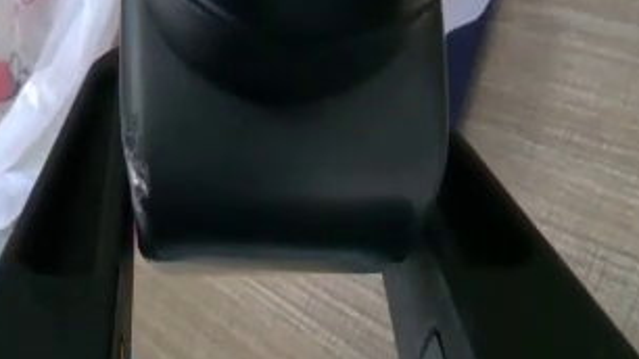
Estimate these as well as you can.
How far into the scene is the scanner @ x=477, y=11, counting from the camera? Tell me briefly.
The scanner @ x=477, y=11 has a depth from the camera of 262 mm.
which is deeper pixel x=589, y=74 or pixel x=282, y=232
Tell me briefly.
Between pixel x=589, y=74 and pixel x=282, y=232, the one lying at greater depth is pixel x=589, y=74.
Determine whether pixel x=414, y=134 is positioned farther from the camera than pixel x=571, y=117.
No.
